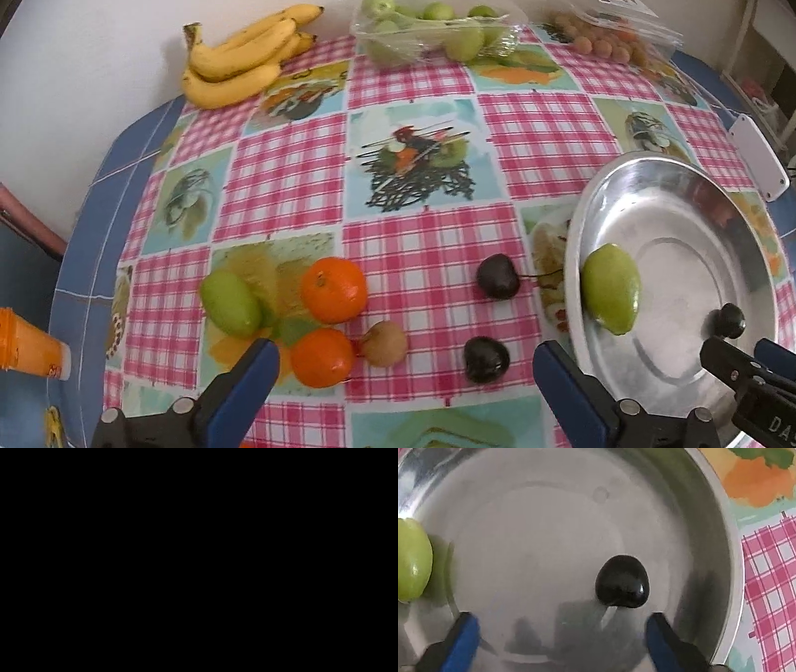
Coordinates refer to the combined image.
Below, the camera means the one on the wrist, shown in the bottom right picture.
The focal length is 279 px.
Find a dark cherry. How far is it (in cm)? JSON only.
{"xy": [622, 582], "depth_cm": 13.5}
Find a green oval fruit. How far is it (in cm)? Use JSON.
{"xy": [403, 565], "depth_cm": 14.3}
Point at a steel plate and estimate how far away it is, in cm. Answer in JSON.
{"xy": [697, 469], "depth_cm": 13.7}
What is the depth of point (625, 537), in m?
0.163
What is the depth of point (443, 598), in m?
0.167
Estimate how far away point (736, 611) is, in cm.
11.2
